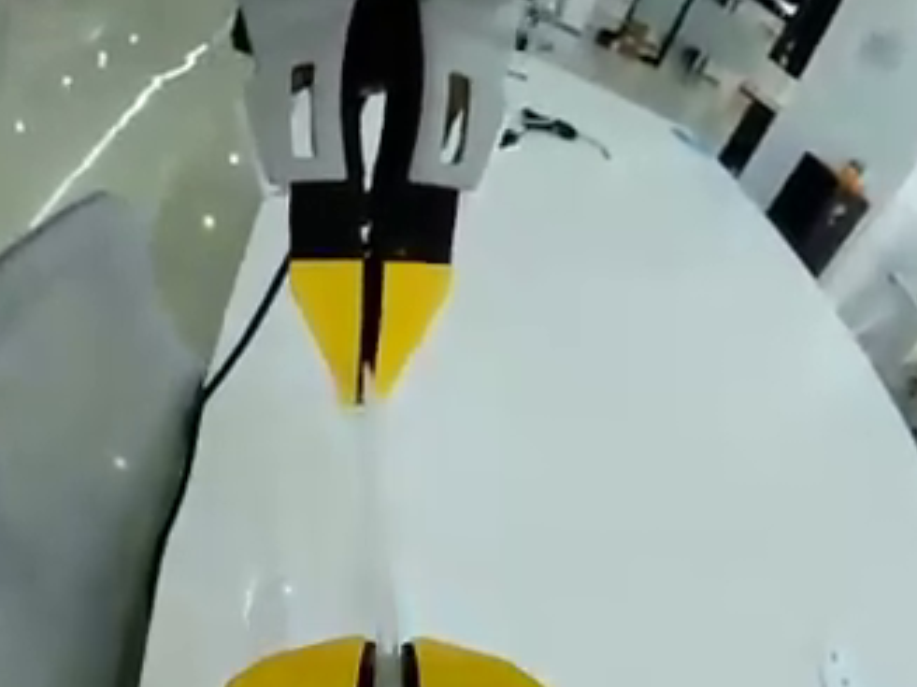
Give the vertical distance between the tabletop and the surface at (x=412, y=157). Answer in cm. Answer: 26.7 cm
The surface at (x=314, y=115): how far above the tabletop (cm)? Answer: 27.2 cm
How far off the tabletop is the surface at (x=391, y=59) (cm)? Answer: 28.8 cm
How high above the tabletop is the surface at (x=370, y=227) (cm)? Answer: 24.5 cm
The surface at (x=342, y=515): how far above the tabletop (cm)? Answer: 0.0 cm
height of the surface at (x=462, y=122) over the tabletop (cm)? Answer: 28.0 cm
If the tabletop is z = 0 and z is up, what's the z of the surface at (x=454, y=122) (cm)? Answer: 27.9 cm
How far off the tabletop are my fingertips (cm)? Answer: 21.6 cm
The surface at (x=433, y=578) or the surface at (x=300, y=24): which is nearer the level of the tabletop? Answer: the surface at (x=433, y=578)
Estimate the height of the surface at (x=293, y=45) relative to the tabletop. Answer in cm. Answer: 28.9 cm
